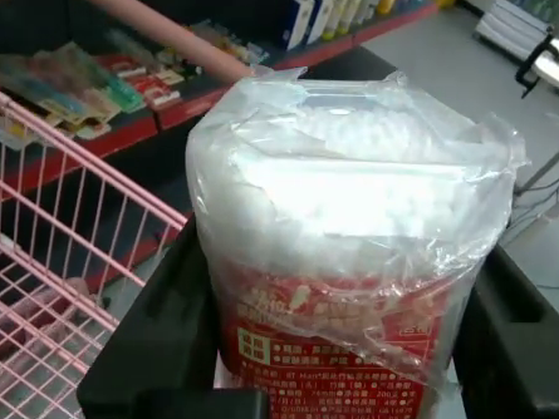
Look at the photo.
So how far away from us is the point at 519,14 in this picture in centimeters?
Answer: 299.8
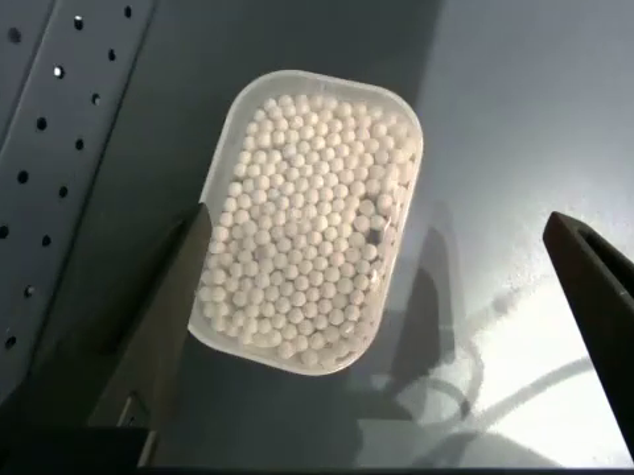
So how far away from us is the tub near 309,218 in this picture in centimeters?
Answer: 15.1
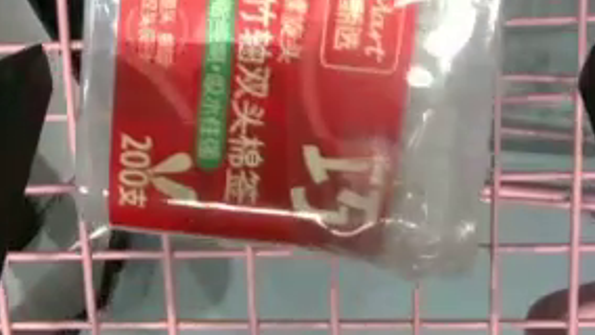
So how far away from us is the red label near 281,65 in this picture in centimeters?
Answer: 13.9
